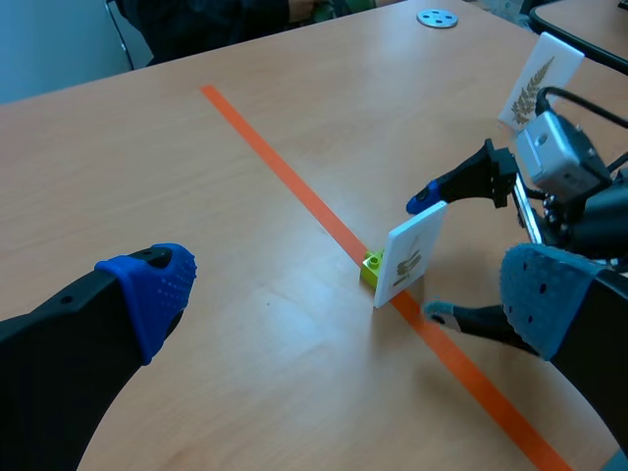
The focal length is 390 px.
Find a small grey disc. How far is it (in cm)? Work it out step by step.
Location: (435, 19)
Opposite edges: (417, 18), (457, 18)
Apparent size = 457 - 417 = 40 px
Actual size ≈ 7.1 cm
Depth = focal length · actual size / apparent size = 390 · 7.1 / 40 = 69.2 cm
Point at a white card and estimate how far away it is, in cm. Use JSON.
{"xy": [554, 61], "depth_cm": 43.5}
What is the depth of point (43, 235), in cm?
36.9
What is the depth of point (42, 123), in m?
0.47
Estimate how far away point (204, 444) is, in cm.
26.5
